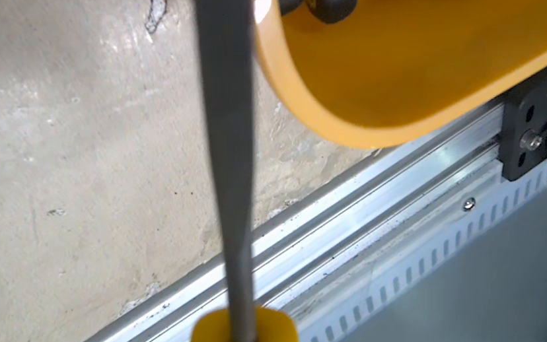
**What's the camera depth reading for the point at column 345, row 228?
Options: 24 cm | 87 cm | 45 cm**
24 cm

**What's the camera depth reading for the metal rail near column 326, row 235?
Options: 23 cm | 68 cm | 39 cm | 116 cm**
23 cm

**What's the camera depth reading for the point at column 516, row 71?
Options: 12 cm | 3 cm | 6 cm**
12 cm

